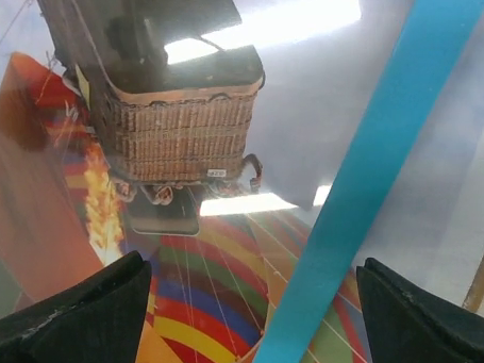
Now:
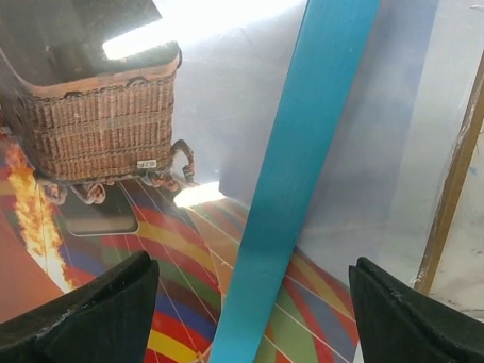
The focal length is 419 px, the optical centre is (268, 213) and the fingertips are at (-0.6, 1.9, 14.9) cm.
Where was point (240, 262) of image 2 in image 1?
[297, 275]
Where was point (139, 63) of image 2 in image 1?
[224, 81]
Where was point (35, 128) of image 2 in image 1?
[118, 130]
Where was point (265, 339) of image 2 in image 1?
[307, 351]
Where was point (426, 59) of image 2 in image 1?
out of view
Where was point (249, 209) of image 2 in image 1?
[313, 224]
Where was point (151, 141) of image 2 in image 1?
[224, 152]
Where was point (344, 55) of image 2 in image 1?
[422, 93]
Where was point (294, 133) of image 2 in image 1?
[366, 158]
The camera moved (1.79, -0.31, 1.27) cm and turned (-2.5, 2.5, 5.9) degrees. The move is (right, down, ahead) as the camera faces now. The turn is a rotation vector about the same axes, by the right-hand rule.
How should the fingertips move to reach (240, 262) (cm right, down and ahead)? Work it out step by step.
Match in image 1: (297, 275)
Lens distortion: small
Corrected for the turn = (297, 275) rotated by (2.5, -2.5, -5.9) degrees = (284, 254)
Disparity in x = 284 - 240 = 44 px
Pixels from centre = 284 - 268 = 16 px
Depth = (focal length * move right - pixels from centre * move ahead) / disparity = (419 * 1.79 - 16 * 1.27) / 44 = (750.01 - 20.32) / 44 = 729.69 / 44 = 16.6 cm
Right of the camera = (x - centre x) * depth / focal length = (240 - 268) * 16.6 / 419 = -1.1 cm
Down from the camera = (y - centre y) * depth / focal length = (262 - 213) * 16.6 / 419 = 1.9 cm
Offset = (right, down, depth) - fingertips = (-1.1, 1.9, 16.6) - (-0.6, 1.9, 14.9) = (-0.5, 0.0, 1.7) cm
Between the fingers? maybe
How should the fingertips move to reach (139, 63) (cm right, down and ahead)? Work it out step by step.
Match in image 1: (224, 81)
Lens distortion: small
Corrected for the turn = (224, 81) rotated by (2.5, -2.5, -5.9) degrees = (190, 66)
Disparity in x = 190 - 139 = 51 px
Pixels from centre = 190 - 268 = -78 px
Depth = (focal length * move right - pixels from centre * move ahead) / disparity = (419 * 1.79 - (-78) * 1.27) / 51 = (750.01 - (-99.06)) / 51 = 849.07 / 51 = 16.6 cm
Right of the camera = (x - centre x) * depth / focal length = (139 - 268) * 16.6 / 419 = -5.1 cm
Down from the camera = (y - centre y) * depth / focal length = (63 - 213) * 16.6 / 419 = -5.9 cm
Offset = (right, down, depth) - fingertips = (-5.1, -5.9, 16.6) - (-0.6, 1.9, 14.9) = (-4.5, -7.8, 1.7) cm
Between the fingers? no
